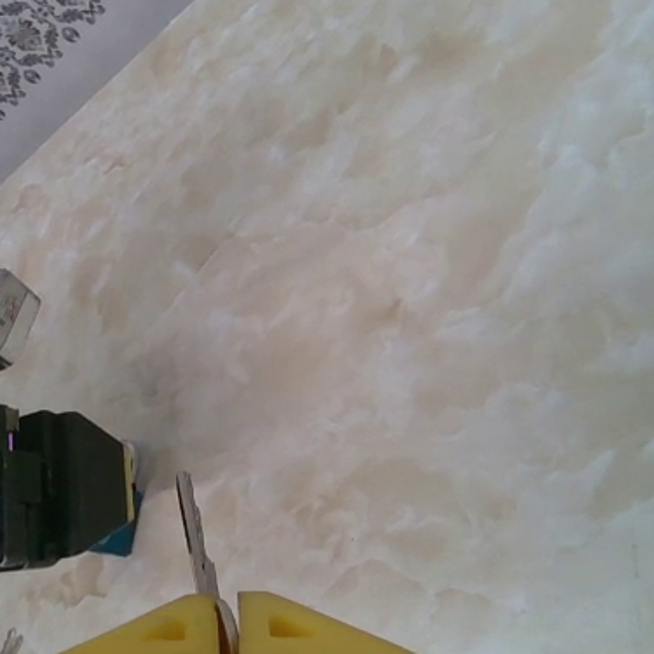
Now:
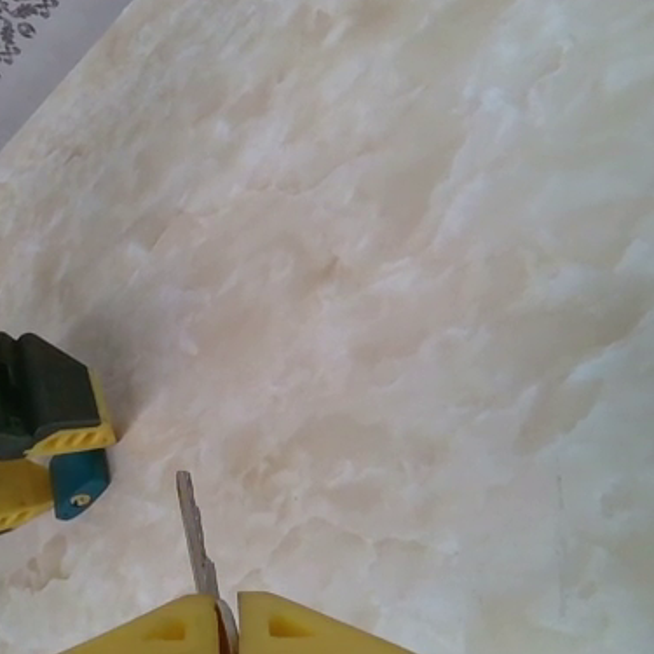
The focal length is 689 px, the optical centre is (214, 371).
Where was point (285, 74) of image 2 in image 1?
[346, 105]
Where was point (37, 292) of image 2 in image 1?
[74, 301]
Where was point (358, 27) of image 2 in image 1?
[426, 66]
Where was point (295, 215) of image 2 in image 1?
[356, 251]
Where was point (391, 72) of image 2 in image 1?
[461, 116]
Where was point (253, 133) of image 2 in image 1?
[311, 163]
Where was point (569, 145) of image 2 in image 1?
[651, 211]
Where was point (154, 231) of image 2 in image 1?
[202, 251]
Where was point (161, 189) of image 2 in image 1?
[210, 209]
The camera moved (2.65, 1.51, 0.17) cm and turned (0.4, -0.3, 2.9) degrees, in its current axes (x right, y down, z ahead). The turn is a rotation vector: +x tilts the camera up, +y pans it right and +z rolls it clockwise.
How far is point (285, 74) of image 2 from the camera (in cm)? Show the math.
Match in image 1: (346, 105)
Lens distortion: small
With the camera's turn undone = (346, 105) rotated by (-0.4, 0.3, -2.9) degrees = (336, 104)
Disparity in x = 336 − 285 = 51 px
Pixels from centre = 336 − 214 = 122 px
Depth = (focal length × move right − pixels from centre × move ahead) / disparity = (689 × 2.65 − 122 × 0.17) / 51 = (1825.85 − 20.74) / 51 = 1805.11 / 51 = 35.4 cm
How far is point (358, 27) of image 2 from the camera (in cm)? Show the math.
Match in image 1: (426, 66)
Lens distortion: small
With the camera's turn undone = (426, 66) rotated by (-0.4, 0.3, -2.9) degrees = (414, 61)
Disparity in x = 414 − 358 = 56 px
Pixels from centre = 414 − 214 = 200 px
Depth = (focal length × move right − pixels from centre × move ahead) / disparity = (689 × 2.65 − 200 × 0.17) / 56 = (1825.85 − 34) / 56 = 1791.85 / 56 = 32.0 cm
